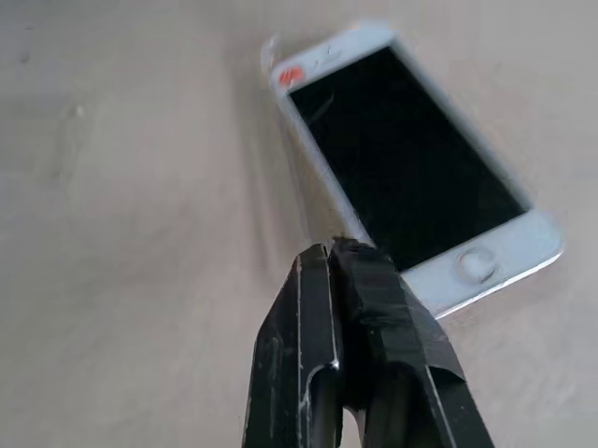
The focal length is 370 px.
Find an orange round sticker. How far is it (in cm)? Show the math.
Location: (293, 74)
Edge pixels: (279, 81), (301, 70)
Size in the image = √((301 − 279)² + (81 − 70)²) = 25 px
Physical size ≈ 1.1 cm
Distance = focal length × physical size / size in the image = 370 × 1.1 / 25 = 16.3 cm
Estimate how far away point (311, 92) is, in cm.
14.8
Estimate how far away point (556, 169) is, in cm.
13.3
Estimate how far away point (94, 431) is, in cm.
11.1
